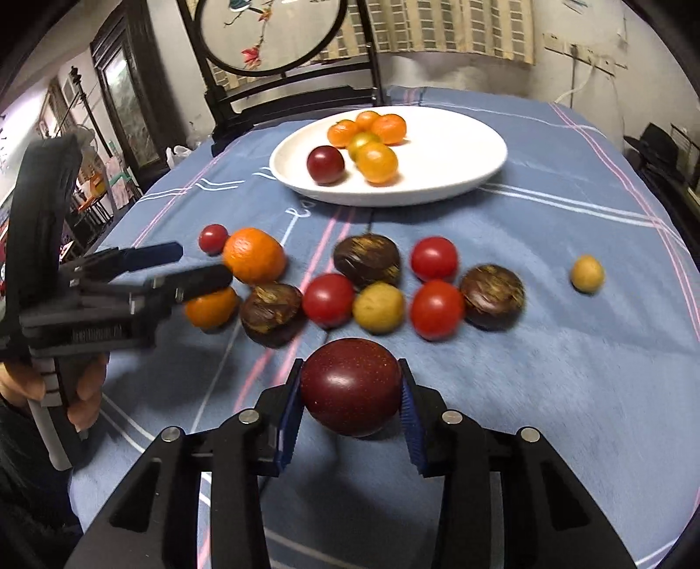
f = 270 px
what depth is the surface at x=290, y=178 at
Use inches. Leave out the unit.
9.8
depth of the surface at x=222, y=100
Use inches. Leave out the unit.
16.1
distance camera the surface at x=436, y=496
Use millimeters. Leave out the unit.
94
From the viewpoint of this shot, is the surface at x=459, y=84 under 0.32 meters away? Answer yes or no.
No
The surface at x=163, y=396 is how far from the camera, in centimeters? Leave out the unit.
14.9
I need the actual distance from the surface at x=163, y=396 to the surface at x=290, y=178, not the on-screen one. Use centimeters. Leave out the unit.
22.7
